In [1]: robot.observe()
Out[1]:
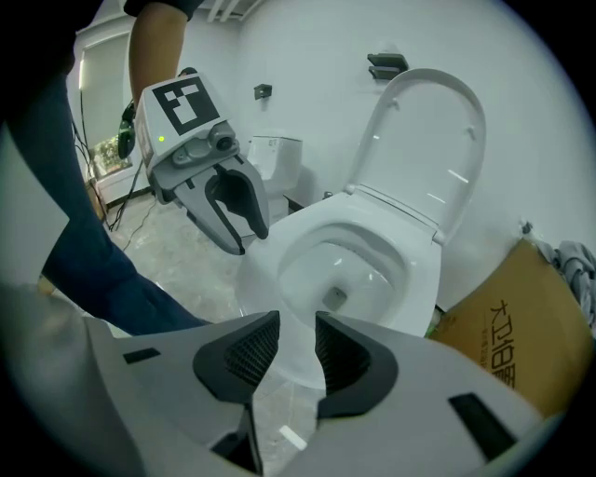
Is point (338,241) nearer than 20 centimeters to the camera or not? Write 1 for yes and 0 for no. 0
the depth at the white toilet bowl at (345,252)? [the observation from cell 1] 45.2 centimeters
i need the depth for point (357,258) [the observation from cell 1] 44.4 centimeters
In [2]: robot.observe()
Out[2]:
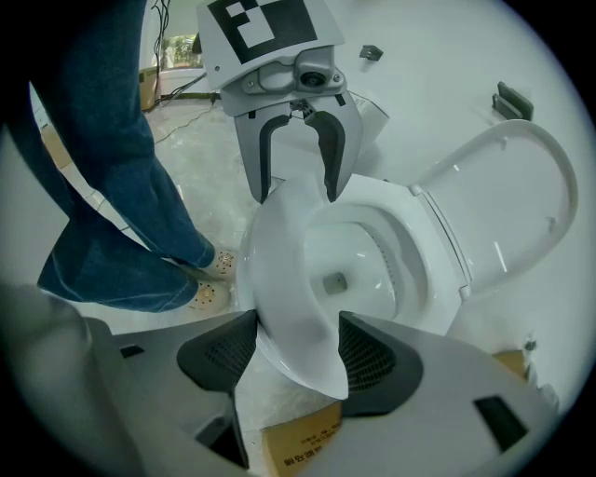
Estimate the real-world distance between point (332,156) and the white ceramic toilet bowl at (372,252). 34.9 centimeters
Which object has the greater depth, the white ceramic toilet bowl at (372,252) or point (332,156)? The white ceramic toilet bowl at (372,252)
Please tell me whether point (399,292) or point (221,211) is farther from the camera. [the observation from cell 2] Point (221,211)
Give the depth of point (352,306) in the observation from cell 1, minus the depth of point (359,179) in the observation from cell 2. 18.2 centimeters
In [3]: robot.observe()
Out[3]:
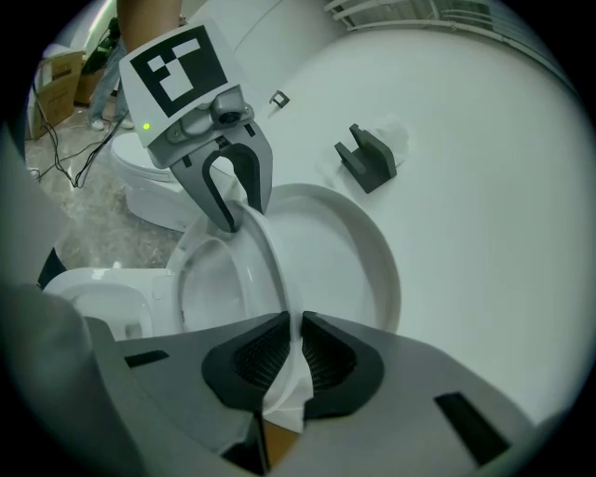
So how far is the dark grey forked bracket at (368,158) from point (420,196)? 18.9 centimeters
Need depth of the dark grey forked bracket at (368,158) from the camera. 36.6 centimeters
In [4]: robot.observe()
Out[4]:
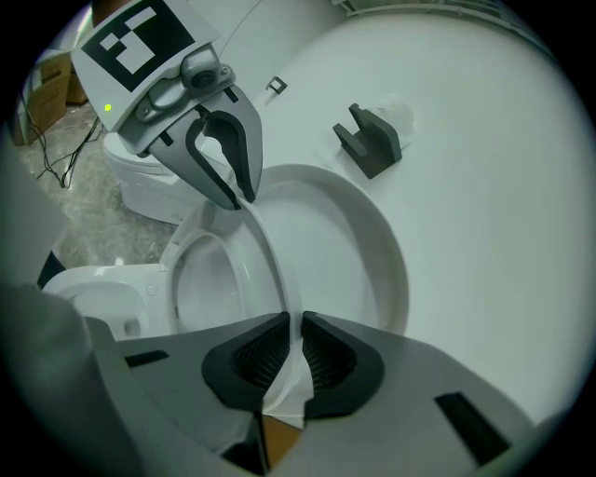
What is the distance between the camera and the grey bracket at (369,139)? 31.7 centimeters
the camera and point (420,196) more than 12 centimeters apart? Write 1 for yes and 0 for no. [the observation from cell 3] 1
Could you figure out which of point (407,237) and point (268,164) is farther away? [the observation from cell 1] Point (268,164)
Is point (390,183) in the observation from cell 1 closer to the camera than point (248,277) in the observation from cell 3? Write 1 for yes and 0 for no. 0
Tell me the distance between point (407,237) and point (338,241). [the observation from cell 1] 20.1 centimeters
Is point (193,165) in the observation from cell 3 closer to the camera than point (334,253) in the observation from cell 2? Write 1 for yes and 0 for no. 1
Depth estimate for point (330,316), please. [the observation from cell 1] 9.0 centimeters
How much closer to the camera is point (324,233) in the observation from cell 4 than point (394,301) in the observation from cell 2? 15.4 centimeters
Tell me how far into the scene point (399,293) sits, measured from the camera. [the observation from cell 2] 31.1 centimeters
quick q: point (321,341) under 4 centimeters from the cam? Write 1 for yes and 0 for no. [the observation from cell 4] 0
